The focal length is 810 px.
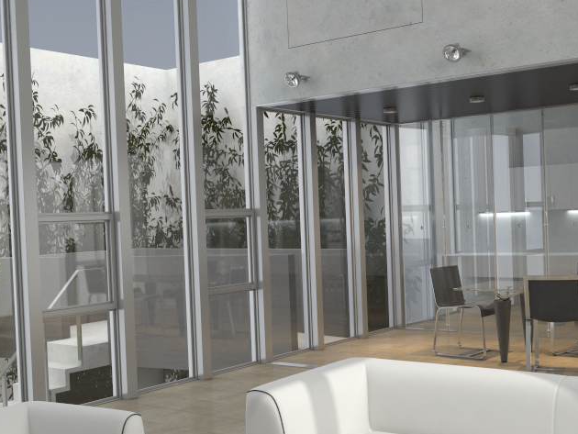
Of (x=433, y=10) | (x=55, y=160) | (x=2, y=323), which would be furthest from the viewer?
(x=433, y=10)

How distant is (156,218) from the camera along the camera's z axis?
7544 millimetres

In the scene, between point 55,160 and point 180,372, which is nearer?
point 55,160

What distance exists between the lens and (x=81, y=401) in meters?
6.84

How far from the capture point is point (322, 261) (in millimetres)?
9500

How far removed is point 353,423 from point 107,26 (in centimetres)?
440

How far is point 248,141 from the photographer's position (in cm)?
855

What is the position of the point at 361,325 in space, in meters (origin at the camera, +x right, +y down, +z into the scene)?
(0.89, 1.33, 9.93)

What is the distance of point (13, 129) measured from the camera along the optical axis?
6.41 metres

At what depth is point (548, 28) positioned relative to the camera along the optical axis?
21.4 ft

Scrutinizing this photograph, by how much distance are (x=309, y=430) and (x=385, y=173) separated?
7.00m

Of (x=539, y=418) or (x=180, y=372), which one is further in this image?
(x=180, y=372)

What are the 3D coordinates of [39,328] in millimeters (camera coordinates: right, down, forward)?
(-1936, 873, 6431)

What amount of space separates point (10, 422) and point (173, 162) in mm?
4339

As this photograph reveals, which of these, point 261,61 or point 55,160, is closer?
point 55,160

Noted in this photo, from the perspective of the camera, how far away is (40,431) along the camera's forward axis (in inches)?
144

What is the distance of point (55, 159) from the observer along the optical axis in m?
6.73

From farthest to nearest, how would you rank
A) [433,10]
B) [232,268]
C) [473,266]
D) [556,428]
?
[473,266] → [232,268] → [433,10] → [556,428]

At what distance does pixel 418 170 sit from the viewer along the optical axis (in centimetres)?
1044

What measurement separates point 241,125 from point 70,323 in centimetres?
282

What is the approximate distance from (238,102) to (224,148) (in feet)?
1.76

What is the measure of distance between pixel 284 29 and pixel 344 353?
3.51 metres

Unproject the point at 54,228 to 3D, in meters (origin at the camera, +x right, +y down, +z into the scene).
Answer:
(-1.89, 0.10, 6.70)
